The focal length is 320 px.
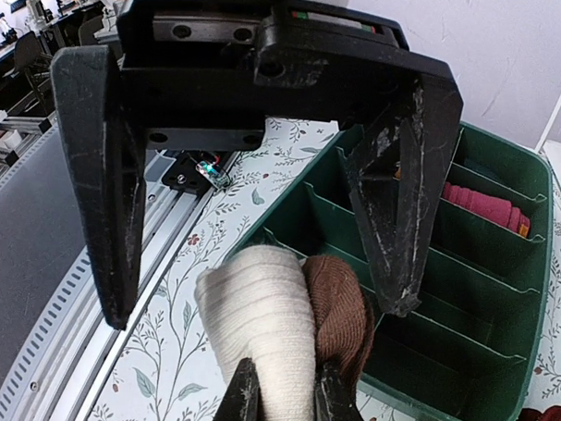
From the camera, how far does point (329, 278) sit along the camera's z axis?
100mm

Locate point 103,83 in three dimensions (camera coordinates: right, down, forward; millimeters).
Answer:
(-45, -32, 68)

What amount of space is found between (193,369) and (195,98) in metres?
0.238

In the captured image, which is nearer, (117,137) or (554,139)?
(117,137)

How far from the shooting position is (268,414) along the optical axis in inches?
2.71

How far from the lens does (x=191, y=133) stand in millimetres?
121

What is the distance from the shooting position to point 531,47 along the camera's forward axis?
0.346m

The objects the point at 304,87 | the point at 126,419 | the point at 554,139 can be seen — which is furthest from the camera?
the point at 554,139

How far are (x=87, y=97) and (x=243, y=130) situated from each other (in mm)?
66

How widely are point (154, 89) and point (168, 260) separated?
263 mm

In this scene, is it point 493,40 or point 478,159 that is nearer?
point 478,159

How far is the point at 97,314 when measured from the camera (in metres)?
0.290

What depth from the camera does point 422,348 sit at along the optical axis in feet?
0.764

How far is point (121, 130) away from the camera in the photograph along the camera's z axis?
0.083 m

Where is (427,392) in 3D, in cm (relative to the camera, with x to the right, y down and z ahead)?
(12.5, 15.5, 21.7)

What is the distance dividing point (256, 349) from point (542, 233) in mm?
291

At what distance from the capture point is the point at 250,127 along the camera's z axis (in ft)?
0.403

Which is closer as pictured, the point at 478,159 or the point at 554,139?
the point at 478,159

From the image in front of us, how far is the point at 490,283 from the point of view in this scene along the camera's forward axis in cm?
21.6

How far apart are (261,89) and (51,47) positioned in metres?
3.647

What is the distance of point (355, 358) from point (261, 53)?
0.095m

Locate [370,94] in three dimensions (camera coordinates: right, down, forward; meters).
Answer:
(0.031, -0.040, 0.102)

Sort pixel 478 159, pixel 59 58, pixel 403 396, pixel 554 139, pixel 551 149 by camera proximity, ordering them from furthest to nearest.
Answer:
pixel 554 139, pixel 551 149, pixel 478 159, pixel 403 396, pixel 59 58
